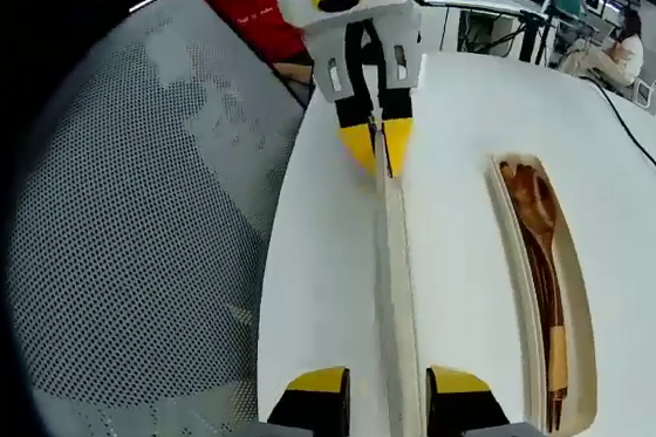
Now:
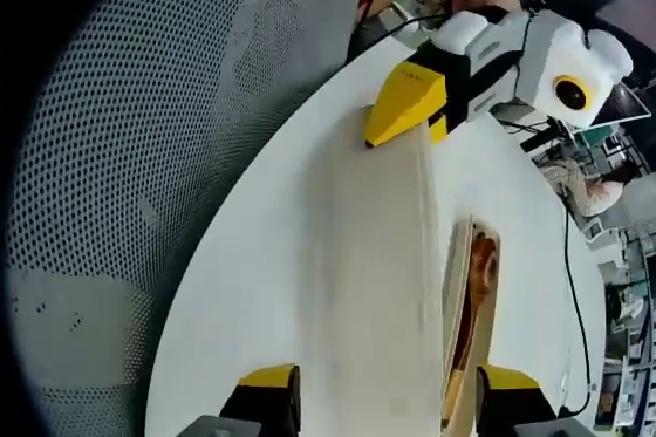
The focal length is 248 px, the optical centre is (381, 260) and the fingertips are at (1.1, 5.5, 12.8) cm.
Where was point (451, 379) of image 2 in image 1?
[550, 342]
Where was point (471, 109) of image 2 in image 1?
[402, 71]
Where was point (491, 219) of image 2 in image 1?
[516, 147]
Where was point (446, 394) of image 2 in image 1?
[548, 362]
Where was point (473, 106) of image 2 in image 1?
[398, 67]
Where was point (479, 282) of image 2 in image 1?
[536, 216]
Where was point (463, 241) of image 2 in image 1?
[498, 188]
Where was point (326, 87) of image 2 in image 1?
[297, 143]
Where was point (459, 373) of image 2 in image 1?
[560, 330]
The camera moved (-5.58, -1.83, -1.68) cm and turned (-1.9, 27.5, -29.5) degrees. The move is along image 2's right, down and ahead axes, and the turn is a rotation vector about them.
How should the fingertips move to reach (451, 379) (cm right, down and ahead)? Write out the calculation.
In image 1: (550, 342)
Lens distortion: too large to triangulate
Depth by eye ~ 18.8 cm
Right of the camera ~ 6.0 cm
Down from the camera ~ 10.1 cm
From the fingertips = (right, down, depth) - fingertips = (6.0, 10.1, 18.8) - (1.1, 5.5, 12.8) = (4.9, 4.6, 6.0) cm
Between the fingers? no
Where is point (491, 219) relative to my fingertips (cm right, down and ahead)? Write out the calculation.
In image 1: (516, 147)
Lens distortion: too large to triangulate
Depth by eye ~ 29.9 cm
Right of the camera ~ 14.4 cm
Down from the camera ~ -5.3 cm
From the fingertips = (right, down, depth) - fingertips = (14.4, -5.3, 29.9) - (1.1, 5.5, 12.8) = (13.3, -10.8, 17.1) cm
Between the fingers? no
